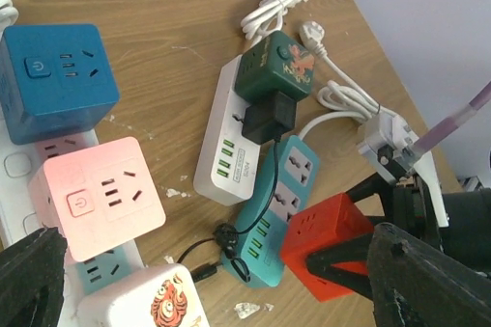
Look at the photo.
(1) Locate the blue cube at (56, 88) first; is the teal power strip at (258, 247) on its left or right side in the image?
Solution: right
(2) Across the image, toward the green cube at (277, 64), which way does the blue cube at (56, 88) need to go? Left or right?
Solution: right
(3) To get the blue cube at (56, 88) to the teal power strip, which way does it have to go in the frame: down or up?
Solution: down
(4) Given the green cube at (277, 64), is the teal power strip down or up from it in the picture?
Solution: down
